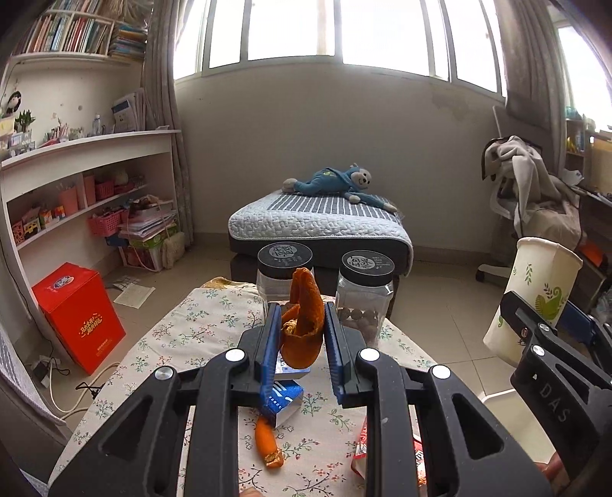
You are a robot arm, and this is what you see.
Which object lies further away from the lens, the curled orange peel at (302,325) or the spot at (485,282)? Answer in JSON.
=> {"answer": "spot at (485,282)"}
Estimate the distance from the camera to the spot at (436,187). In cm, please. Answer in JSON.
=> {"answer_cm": 109.3}
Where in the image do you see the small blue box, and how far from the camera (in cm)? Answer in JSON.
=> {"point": [285, 398], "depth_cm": 27.5}
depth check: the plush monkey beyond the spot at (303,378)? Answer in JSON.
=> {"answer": true}
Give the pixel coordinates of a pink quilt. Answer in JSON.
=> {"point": null}
